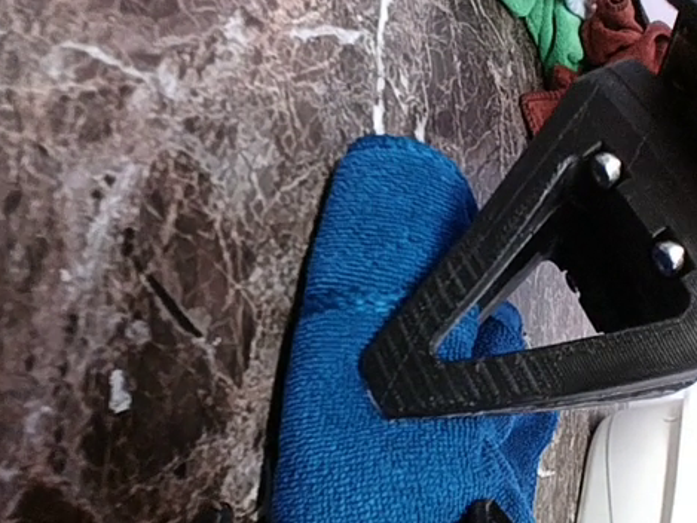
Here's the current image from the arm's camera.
distance from the point at [574, 46] to the blue towel near [379, 504]?
31.2 centimeters
Which one's nearer, the point at [571, 34] or the point at [162, 458]?
the point at [162, 458]
Where along the depth axis is the blue towel near [379, 504], counting from the camera?
8.8 centimeters
